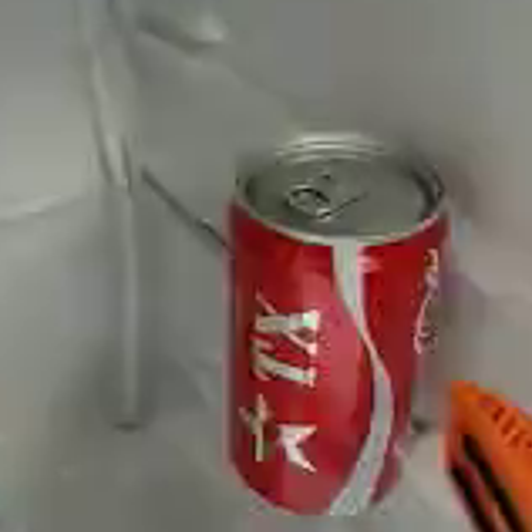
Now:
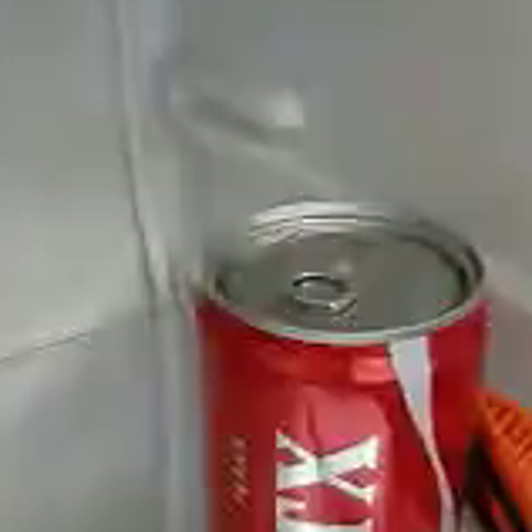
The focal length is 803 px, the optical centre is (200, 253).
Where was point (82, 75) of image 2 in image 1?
out of view
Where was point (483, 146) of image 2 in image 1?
[343, 69]
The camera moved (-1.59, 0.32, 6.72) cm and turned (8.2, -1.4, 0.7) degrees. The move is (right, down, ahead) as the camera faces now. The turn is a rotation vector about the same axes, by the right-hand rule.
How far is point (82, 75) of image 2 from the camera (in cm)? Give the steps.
Match in image 1: out of view, so can't triangulate
Estimated depth ~ 31.8 cm
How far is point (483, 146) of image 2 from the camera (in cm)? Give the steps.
Match in image 1: (343, 69)
Lens distortion: small
With the camera's turn undone = (343, 69) rotated by (-8.2, 1.4, -0.7) degrees = (358, 185)
Parallax in x = 358 - 483 = -125 px
Pixels from centre = 358 - 200 = 158 px
Depth = (focal length * move right - pixels from centre * move ahead) / parallax = (803 * (-1.59) - 158 * 6.72) / (-125) = (-1276.77 - 1061.76) / (-125) = -2338.53 / (-125) = 18.7 cm
